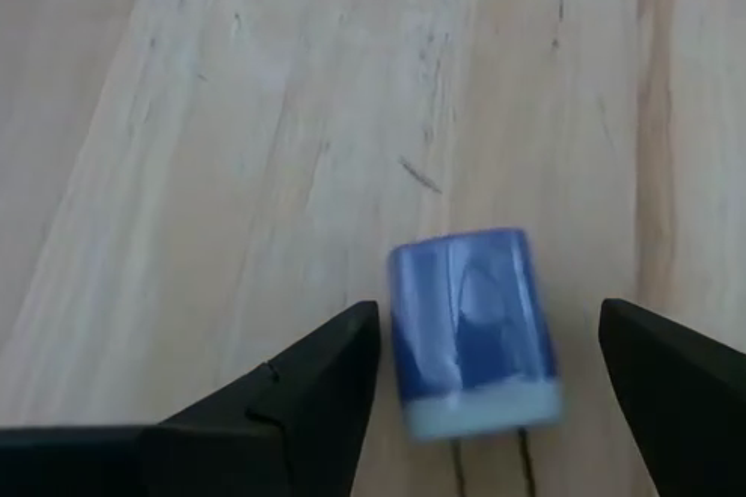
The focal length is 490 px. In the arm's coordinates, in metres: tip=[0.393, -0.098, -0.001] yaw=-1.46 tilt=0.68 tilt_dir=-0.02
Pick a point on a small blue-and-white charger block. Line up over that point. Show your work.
Small blue-and-white charger block: pixel (472, 333)
Where the gripper would land: (487, 315)
Offset right in the image: about -0.007 m
Offset up in the image: about -0.007 m
Image right, in the arm's axes = (cos(yaw), sin(yaw)) = (cos(-1.46), sin(-1.46)) = (0.111, -0.994)
Image up, in the arm's axes = (-sin(yaw), cos(yaw)) = (0.994, 0.111)
Move = offset right * image right + offset up * image up = -0.007 * (0.111, -0.994) + (-0.007) * (0.994, 0.111) = (-0.008, 0.006) m
Goal = tip + move = (0.393, -0.098) + (-0.008, 0.006) = (0.385, -0.092) m
Distance to move = sqrt((-0.008)^2 + 0.006^2) = 0.010 m
Lined up to begin with (within 0.02 m)? 0.010 < 0.02, so yes
